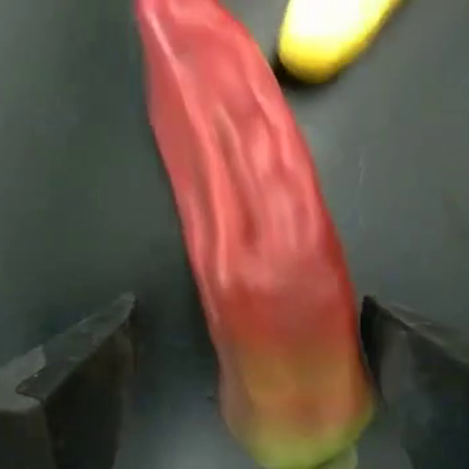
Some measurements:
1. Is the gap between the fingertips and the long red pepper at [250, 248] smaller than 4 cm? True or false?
true
